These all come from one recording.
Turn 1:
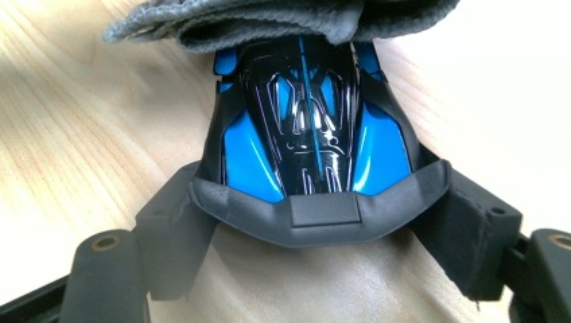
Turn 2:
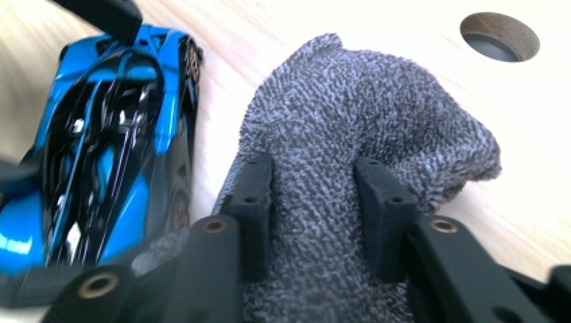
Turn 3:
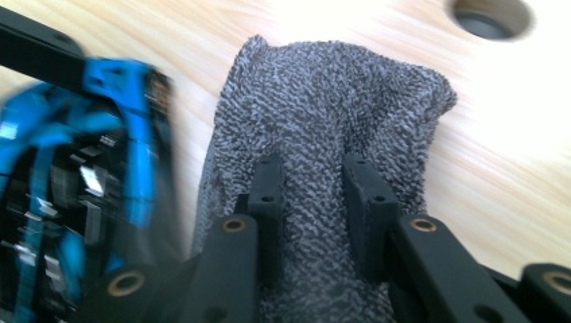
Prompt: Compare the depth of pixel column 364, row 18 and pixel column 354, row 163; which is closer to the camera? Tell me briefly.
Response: Pixel column 354, row 163 is nearer the lens.

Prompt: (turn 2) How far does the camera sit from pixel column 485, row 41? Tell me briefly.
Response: The depth is 0.199 metres.

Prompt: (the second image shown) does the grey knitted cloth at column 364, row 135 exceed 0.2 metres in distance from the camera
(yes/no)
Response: no

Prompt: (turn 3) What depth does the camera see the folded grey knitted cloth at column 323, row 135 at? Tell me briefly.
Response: 0.096 metres.

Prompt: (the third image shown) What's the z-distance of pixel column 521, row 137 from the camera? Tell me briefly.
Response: Close to 0.137 metres.

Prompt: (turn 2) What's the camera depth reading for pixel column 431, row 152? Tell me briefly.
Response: About 0.104 metres from the camera.

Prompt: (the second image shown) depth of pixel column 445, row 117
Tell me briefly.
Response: Its depth is about 0.103 metres.

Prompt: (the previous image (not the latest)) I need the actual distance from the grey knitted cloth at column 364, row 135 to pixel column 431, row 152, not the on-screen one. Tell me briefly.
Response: Straight line: 0.025 metres.

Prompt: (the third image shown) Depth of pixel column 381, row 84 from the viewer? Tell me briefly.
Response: I'd say 0.109 metres.

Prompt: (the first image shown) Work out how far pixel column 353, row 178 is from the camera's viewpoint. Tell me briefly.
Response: Maybe 0.072 metres.

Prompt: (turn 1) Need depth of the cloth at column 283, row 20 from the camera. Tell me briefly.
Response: The depth is 0.093 metres.

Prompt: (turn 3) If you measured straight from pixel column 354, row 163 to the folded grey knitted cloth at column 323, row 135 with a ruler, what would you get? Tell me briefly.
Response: Close to 0.014 metres.

